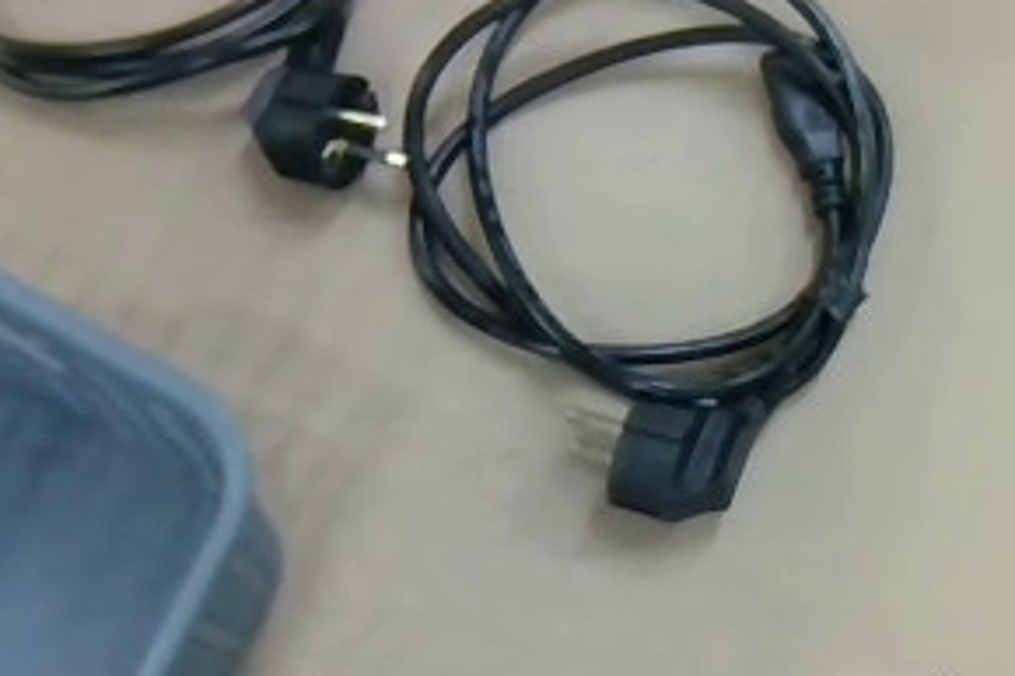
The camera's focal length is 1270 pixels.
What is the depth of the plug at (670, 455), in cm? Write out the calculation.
Physical span ≈ 3.4 cm
Endpoints: (670, 404), (670, 520)
Span in the image = 520 - 404 = 116 px
Depth = focal length · physical span / span in the image = 1270 · 3.4 / 116 = 37.2 cm
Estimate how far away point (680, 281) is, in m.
0.409
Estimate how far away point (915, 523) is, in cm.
40.2
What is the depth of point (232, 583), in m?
0.288
